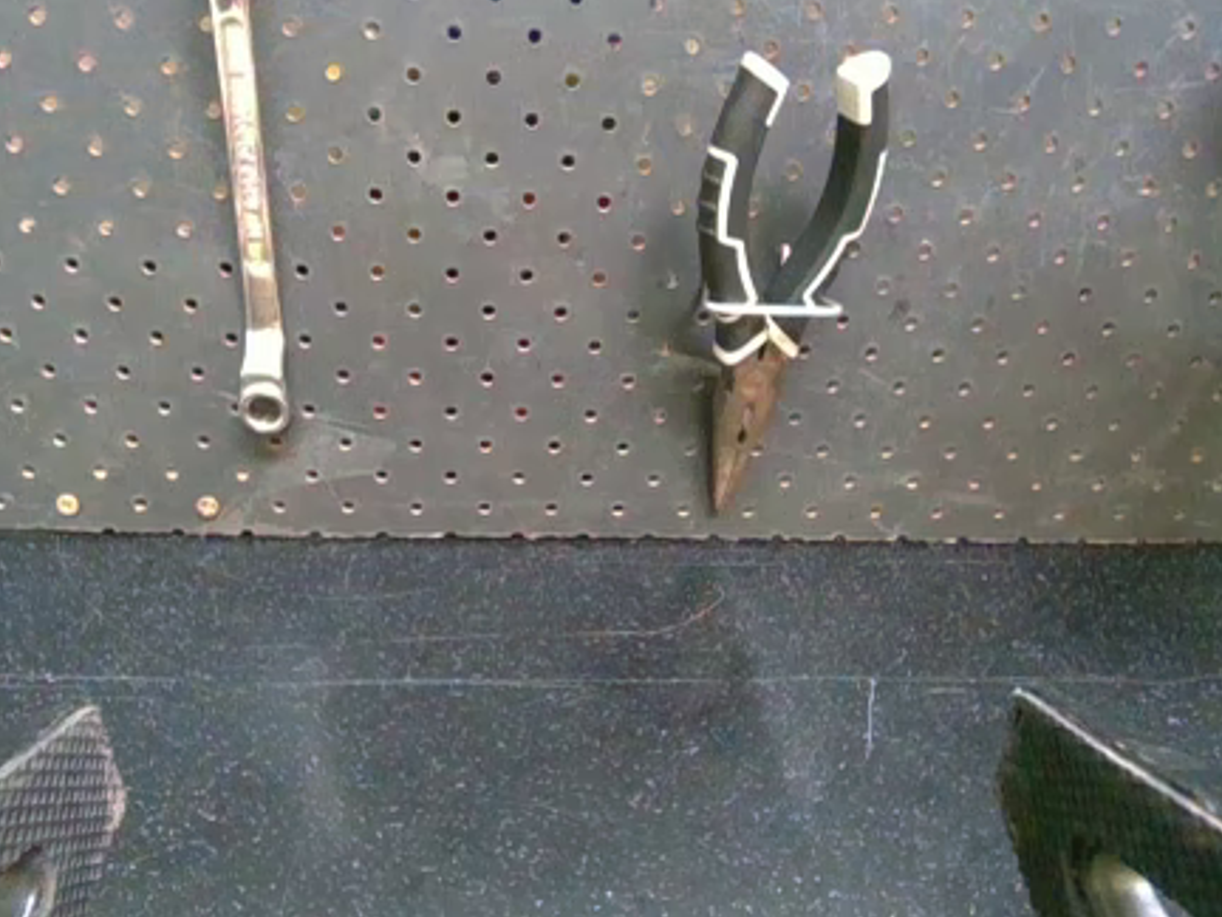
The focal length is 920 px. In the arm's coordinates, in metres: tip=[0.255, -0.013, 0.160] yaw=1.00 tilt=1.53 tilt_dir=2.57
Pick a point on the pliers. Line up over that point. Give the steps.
Pliers: pixel (728, 233)
Spot straight below the gripper: below the picture
Error right in the picture ≈ 0.045 m
Error up in the picture ≈ 0.204 m
Picture right, in the arm's axes = (cos(yaw), sin(yaw)) = (cos(1.00), sin(1.00)) = (0.540, 0.841)
Picture up, in the arm's axes = (-sin(yaw), cos(yaw)) = (-0.841, 0.540)
Move = error right · picture right + error up · picture up = 0.045 · (0.540, 0.841) + 0.204 · (-0.841, 0.540) = (-0.147, 0.148) m
Target = tip + move = (0.255, -0.013) + (-0.147, 0.148) = (0.108, 0.135) m
Distance to move = √((-0.147)² + 0.148²) = 0.209 m
Already lined up (within 0.02 m)? 0.209 ≥ 0.02, so no
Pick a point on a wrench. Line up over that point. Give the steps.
Wrench: pixel (241, 159)
Spot straight below the gripper: below the picture
Error right in the picture ≈ -0.110 m
Error up in the picture ≈ 0.224 m
Picture right, in the arm's axes = (cos(yaw), sin(yaw)) = (cos(1.00), sin(1.00)) = (0.540, 0.841)
Picture up, in the arm's axes = (-sin(yaw), cos(yaw)) = (-0.841, 0.540)
Move = error right · picture right + error up · picture up = -0.110 · (0.540, 0.841) + 0.224 · (-0.841, 0.540) = (-0.248, 0.028) m
Target = tip + move = (0.255, -0.013) + (-0.248, 0.028) = (0.007, 0.015) m
Distance to move = √((-0.248)² + 0.028²) = 0.250 m
Already lined up (within 0.02 m)? 0.250 ≥ 0.02, so no
